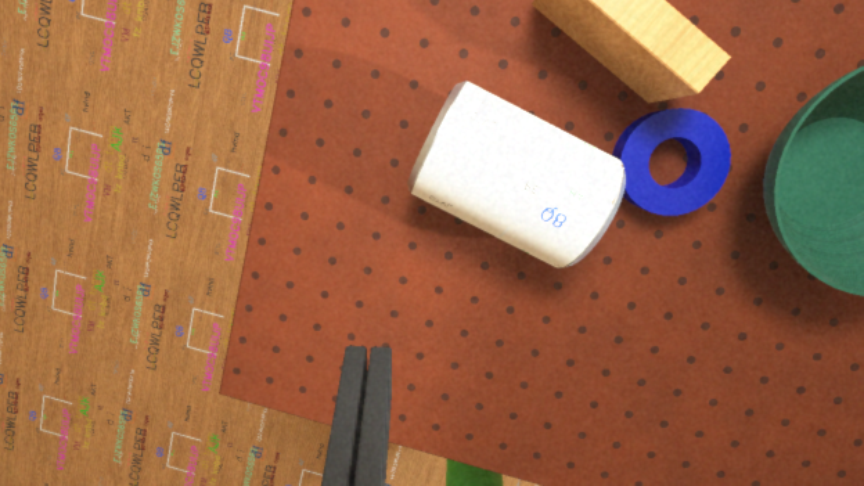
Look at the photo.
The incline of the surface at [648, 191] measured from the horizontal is 0°.
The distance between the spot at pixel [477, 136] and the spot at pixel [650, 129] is 12.1 cm.
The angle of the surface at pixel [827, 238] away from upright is 38°.
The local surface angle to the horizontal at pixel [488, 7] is 0°.
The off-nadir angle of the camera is 13°.
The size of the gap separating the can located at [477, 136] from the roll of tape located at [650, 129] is 0.8 cm.
